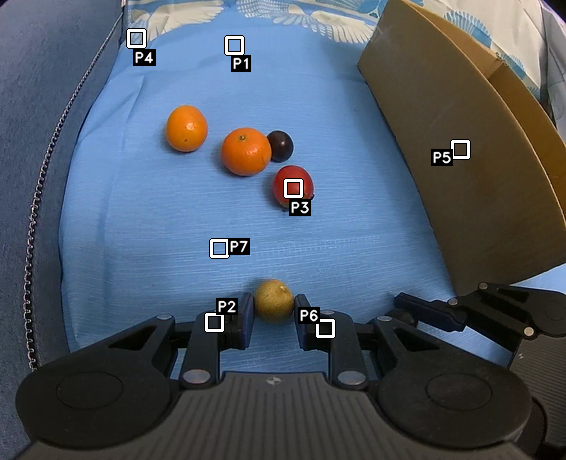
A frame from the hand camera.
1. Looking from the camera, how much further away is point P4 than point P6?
approximately 18.2 centimetres
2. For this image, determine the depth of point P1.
approximately 28.0 centimetres
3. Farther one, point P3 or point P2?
point P3
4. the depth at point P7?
approximately 18.5 centimetres
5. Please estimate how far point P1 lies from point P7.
approximately 27.9 centimetres
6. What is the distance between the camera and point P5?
approximately 18.1 centimetres
